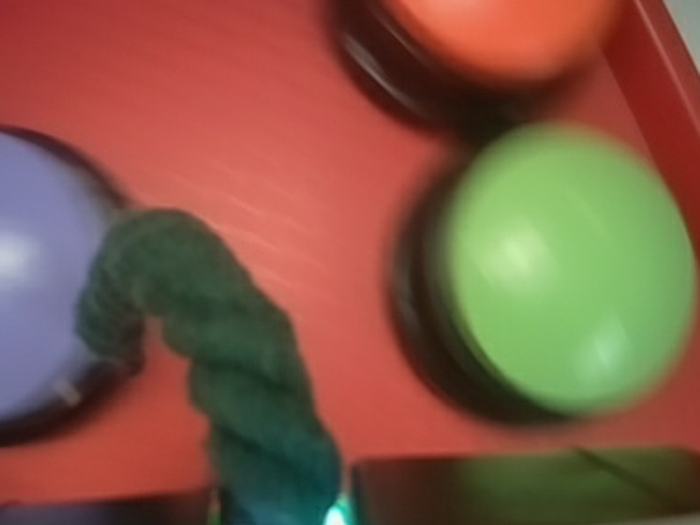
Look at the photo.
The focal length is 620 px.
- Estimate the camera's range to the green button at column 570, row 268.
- about 16.2 cm
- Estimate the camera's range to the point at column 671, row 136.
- about 20.8 cm
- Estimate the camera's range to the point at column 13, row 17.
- about 17.6 cm
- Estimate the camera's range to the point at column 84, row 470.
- about 16.1 cm
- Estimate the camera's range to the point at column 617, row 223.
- about 16.6 cm
